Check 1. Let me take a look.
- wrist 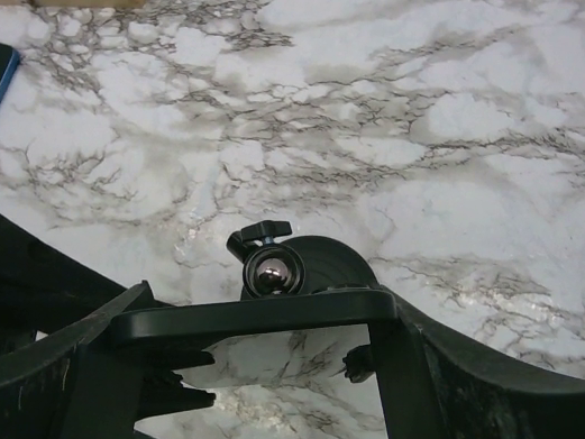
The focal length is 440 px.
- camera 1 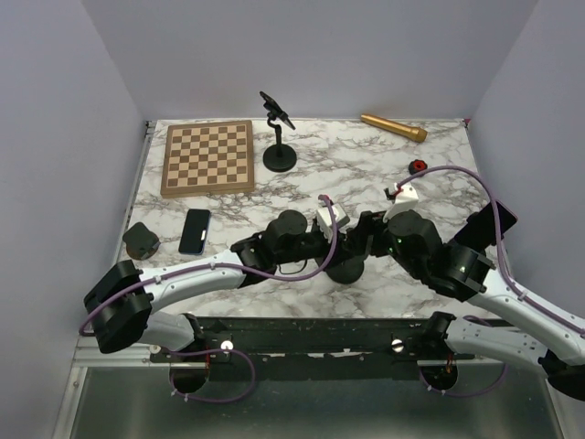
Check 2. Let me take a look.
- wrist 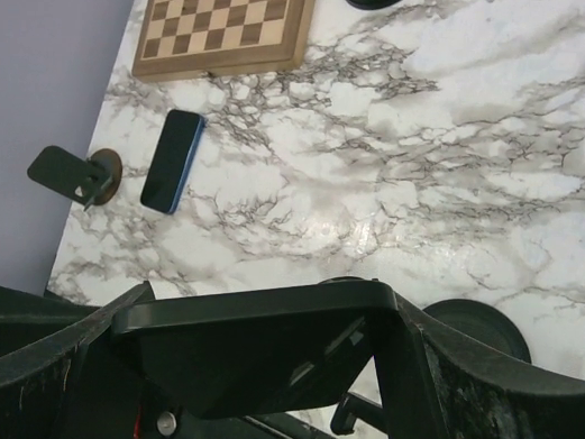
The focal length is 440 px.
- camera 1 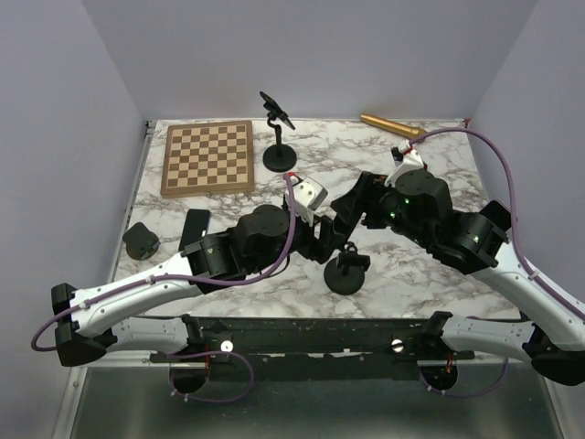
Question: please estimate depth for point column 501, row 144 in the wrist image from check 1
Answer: Approx. 36.5 cm.

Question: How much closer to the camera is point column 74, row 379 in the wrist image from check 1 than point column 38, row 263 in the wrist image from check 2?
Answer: 65.0 cm.

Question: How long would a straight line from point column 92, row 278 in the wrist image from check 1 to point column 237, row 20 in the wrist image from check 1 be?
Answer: Approx. 36.2 cm.

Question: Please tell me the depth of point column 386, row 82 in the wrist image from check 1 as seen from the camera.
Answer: Approx. 39.8 cm.

